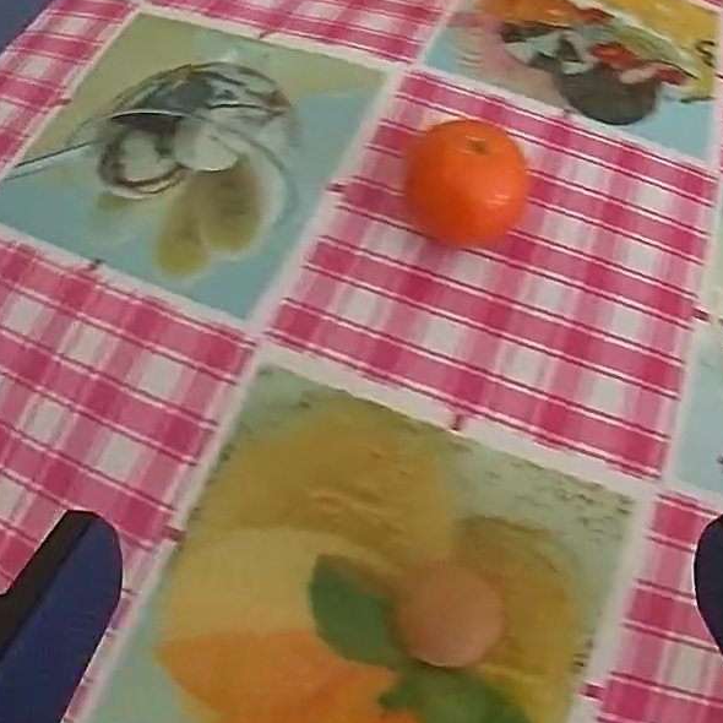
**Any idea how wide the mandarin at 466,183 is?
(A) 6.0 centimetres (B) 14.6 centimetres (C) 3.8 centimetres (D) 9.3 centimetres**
C

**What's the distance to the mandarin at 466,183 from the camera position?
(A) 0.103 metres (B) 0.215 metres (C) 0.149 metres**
B

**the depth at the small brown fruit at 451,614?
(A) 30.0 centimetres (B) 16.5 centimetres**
B

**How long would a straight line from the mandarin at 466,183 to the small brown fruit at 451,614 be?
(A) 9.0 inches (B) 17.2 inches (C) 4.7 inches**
C

